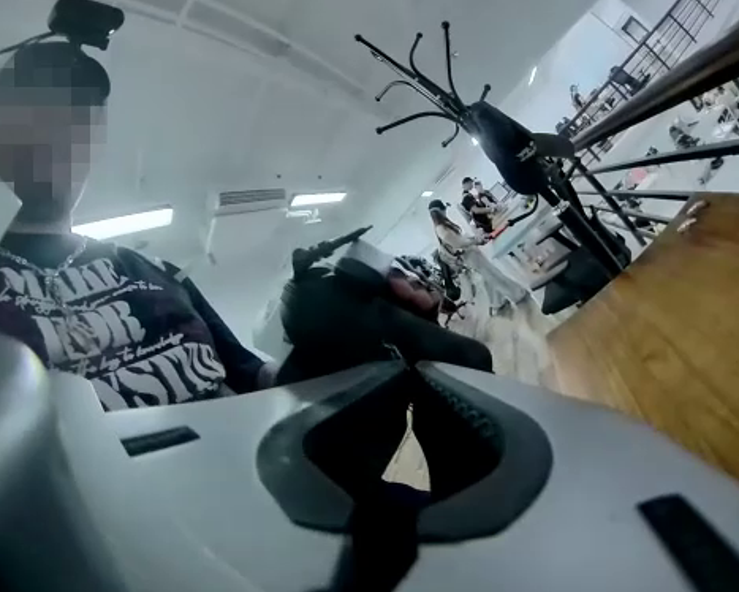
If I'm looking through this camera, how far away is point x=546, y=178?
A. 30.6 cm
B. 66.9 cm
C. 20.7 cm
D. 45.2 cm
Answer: D. 45.2 cm
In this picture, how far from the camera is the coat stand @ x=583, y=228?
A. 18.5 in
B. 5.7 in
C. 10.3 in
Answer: A. 18.5 in
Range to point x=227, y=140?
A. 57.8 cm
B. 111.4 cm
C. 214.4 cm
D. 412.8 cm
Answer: C. 214.4 cm
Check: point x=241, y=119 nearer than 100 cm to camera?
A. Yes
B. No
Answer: B. No
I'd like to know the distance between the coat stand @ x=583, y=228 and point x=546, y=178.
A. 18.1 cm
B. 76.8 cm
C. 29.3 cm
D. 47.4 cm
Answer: A. 18.1 cm
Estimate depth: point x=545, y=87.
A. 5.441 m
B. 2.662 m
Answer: B. 2.662 m
